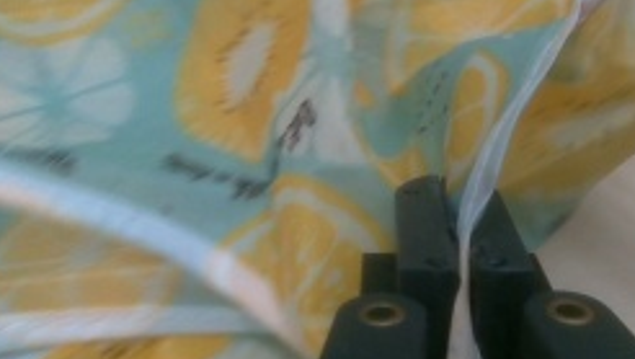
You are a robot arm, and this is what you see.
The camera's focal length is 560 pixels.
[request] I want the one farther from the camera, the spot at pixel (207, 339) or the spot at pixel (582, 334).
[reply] I think the spot at pixel (207, 339).
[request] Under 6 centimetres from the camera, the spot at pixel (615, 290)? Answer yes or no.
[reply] No
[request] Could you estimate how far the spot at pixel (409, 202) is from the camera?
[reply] 10.2 centimetres from the camera.
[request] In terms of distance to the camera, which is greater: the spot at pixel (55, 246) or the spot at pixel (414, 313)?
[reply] the spot at pixel (55, 246)
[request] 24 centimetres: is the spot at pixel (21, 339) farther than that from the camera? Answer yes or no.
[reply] No
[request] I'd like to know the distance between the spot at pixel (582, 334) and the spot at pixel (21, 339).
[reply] About 12.0 centimetres, straight-line.
